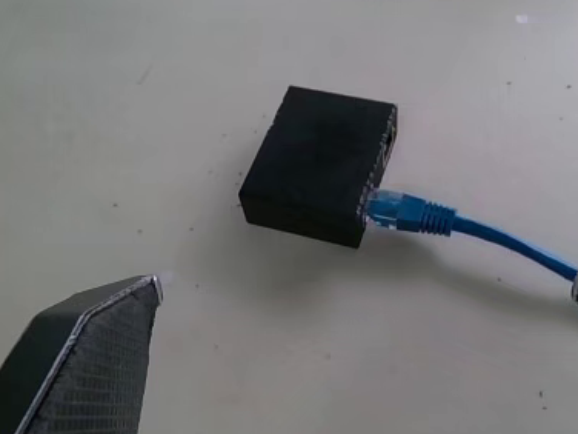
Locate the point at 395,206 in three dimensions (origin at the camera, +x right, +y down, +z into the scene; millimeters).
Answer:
(38, -3, 213)

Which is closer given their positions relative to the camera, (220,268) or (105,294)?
(105,294)

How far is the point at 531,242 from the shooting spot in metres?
0.209

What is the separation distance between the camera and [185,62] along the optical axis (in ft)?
0.943

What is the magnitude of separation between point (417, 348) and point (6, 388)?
0.486 ft

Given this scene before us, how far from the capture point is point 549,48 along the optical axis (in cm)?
26.5

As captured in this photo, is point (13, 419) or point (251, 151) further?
point (251, 151)

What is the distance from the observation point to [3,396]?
6.5cm

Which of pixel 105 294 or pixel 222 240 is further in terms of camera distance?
pixel 222 240

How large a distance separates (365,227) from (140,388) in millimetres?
137

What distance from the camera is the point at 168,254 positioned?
0.229 metres

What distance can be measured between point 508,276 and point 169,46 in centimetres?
18.8

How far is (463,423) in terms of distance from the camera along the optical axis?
17.4cm

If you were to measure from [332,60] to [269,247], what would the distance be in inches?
3.94

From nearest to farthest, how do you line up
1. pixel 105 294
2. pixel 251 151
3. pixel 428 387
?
pixel 105 294 → pixel 428 387 → pixel 251 151

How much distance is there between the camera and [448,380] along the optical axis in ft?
0.604

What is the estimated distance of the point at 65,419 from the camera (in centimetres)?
6.6

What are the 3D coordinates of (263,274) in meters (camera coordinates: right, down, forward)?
(-0.009, 0.021, 0.218)

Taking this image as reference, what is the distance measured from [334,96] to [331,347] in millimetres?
98

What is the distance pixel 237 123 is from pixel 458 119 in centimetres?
9.2

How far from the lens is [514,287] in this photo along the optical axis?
0.200 m

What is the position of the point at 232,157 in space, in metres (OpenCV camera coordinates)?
(-0.022, -0.024, 0.250)

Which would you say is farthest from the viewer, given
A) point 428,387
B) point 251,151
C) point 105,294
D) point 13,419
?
point 251,151
